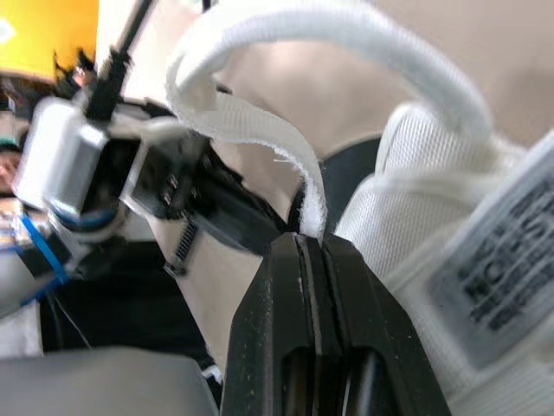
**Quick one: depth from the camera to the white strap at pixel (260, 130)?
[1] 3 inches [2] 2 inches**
[1] 3 inches

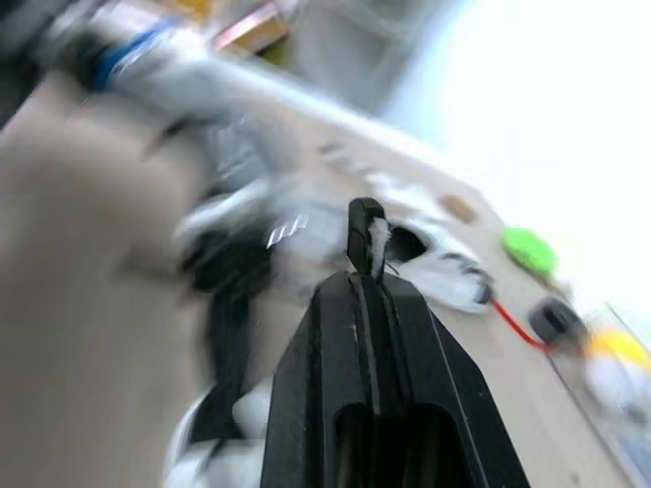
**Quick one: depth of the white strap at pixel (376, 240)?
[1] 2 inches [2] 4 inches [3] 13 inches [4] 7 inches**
[2] 4 inches

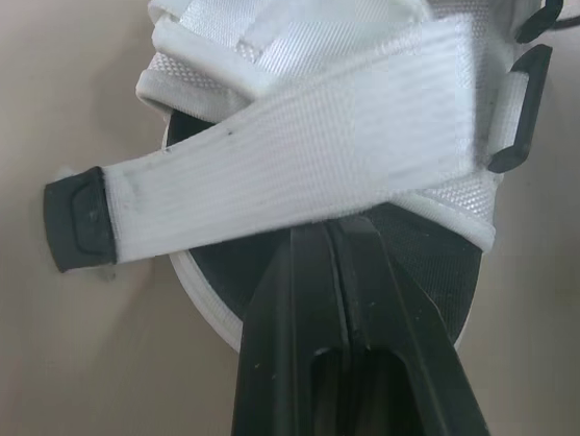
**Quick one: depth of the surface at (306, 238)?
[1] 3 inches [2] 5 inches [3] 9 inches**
[1] 3 inches

